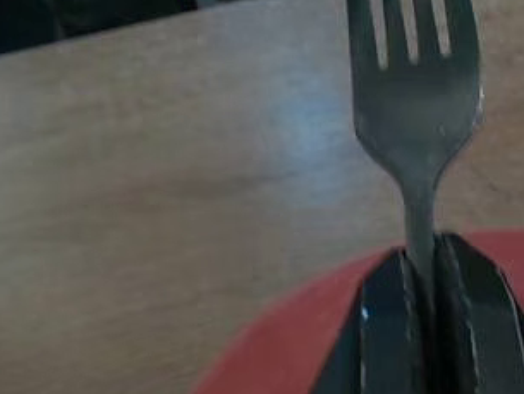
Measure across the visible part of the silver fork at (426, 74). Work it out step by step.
Actual size ≈ 2.3 cm
Edge pixels: (353, 79), (478, 71)
Size in the image = √((478 - 353)² + (79 - 71)²) = 125 px
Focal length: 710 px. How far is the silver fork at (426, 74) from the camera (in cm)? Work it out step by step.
Distance from the camera = focal length × actual size / size in the image = 710 × 2.3 / 125 = 13.1 cm
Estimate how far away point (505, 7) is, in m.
0.460
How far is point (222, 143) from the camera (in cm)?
36.4
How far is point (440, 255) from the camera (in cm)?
9.8
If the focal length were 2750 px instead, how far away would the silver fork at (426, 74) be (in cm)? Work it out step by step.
Distance from the camera = focal length × actual size / size in the image = 2750 × 2.3 / 125 = 50.6 cm
